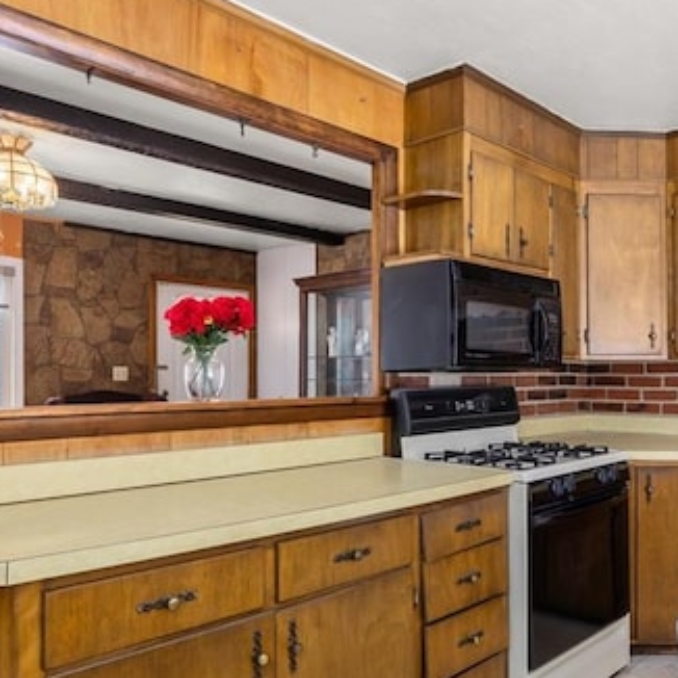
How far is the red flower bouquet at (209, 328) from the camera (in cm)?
236.1
